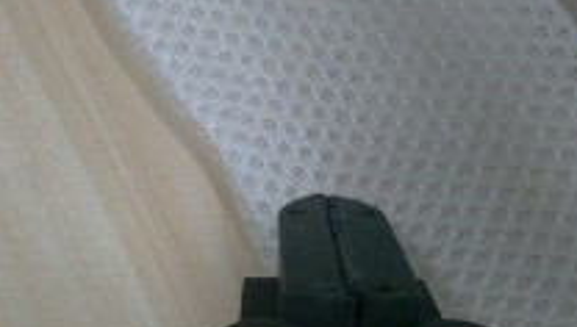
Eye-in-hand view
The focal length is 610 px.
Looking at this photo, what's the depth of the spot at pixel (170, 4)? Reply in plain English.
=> From the lens, the spot at pixel (170, 4) is about 12.4 cm away.
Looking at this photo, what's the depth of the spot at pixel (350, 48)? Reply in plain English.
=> From the lens, the spot at pixel (350, 48) is about 11.3 cm away.
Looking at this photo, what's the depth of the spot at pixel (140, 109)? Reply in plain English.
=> From the lens, the spot at pixel (140, 109) is about 12.2 cm away.
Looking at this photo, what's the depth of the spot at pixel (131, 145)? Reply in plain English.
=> From the lens, the spot at pixel (131, 145) is about 12.0 cm away.
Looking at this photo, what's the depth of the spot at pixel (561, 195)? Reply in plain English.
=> From the lens, the spot at pixel (561, 195) is about 11.1 cm away.
